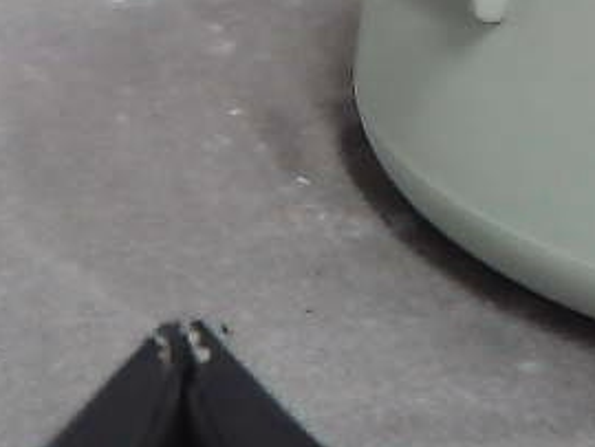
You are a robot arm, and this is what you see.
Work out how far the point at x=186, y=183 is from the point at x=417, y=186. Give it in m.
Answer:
0.096
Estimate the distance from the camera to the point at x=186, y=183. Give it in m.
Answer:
0.376
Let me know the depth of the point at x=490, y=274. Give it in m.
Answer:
0.341
